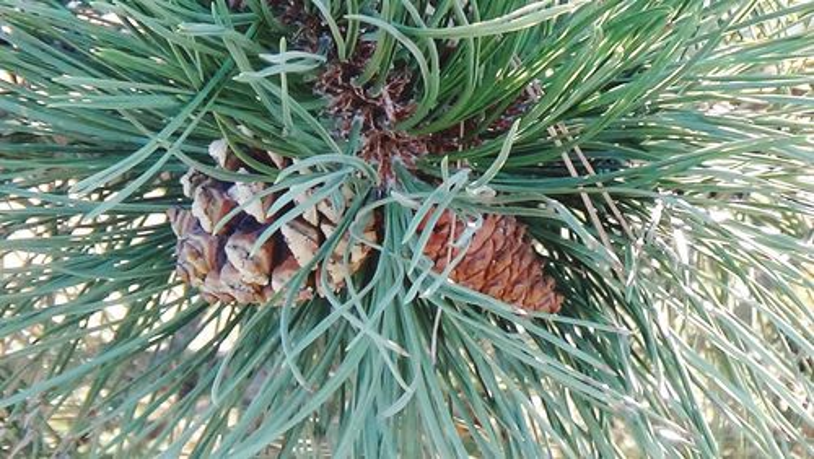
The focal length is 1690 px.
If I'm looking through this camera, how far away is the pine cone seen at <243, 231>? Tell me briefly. About 622mm from the camera.
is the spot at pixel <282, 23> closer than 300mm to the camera Nope
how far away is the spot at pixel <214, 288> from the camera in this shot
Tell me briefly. Approximately 627mm.
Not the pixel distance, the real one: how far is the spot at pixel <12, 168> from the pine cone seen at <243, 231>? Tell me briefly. That's roughly 97mm.
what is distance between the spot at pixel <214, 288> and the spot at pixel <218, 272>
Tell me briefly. Somewhere around 6mm.
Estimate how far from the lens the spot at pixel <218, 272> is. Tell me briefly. Roughly 626mm.
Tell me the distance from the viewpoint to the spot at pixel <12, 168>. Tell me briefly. It's 646mm away.
